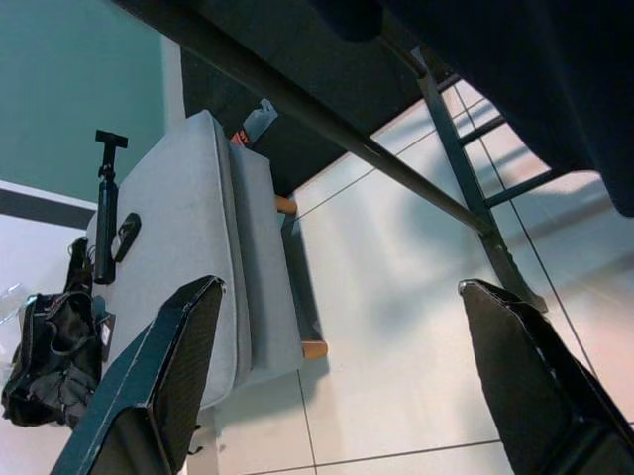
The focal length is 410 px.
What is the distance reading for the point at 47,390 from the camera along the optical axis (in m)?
0.831

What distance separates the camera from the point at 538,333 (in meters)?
0.080

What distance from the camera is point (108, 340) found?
2.807ft

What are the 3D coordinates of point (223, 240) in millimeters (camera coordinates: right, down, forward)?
(-164, 9, 708)

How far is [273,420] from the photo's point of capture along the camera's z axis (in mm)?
961

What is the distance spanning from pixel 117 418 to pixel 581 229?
2.289 feet

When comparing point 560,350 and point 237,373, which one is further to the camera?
point 237,373

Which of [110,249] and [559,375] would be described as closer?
[559,375]

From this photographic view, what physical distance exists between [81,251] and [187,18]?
3.326 feet

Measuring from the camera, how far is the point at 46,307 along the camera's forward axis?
2.884 feet

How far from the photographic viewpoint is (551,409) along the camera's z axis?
0.071 m

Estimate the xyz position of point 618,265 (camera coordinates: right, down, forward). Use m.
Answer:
(0.428, 0.043, 0.569)

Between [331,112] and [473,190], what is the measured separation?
381mm

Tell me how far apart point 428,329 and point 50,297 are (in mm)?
815

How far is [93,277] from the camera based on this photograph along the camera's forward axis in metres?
0.897

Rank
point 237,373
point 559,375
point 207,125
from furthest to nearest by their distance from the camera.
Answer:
point 207,125
point 237,373
point 559,375

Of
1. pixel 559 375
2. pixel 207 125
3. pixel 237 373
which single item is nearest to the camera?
pixel 559 375

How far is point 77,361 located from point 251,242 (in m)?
0.446

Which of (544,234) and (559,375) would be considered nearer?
(559,375)

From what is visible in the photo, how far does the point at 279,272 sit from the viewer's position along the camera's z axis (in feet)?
2.679

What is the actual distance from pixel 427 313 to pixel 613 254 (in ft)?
1.010

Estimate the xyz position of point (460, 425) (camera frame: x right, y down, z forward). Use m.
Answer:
(0.239, 0.317, 0.671)

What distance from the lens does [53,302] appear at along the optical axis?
884 mm
